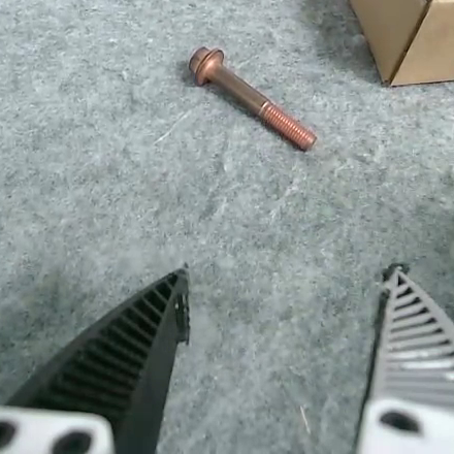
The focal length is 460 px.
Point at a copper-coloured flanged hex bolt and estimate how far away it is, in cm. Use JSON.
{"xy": [207, 67], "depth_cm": 23.7}
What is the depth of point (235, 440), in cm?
16.3
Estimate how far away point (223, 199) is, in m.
0.212
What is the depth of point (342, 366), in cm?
17.6
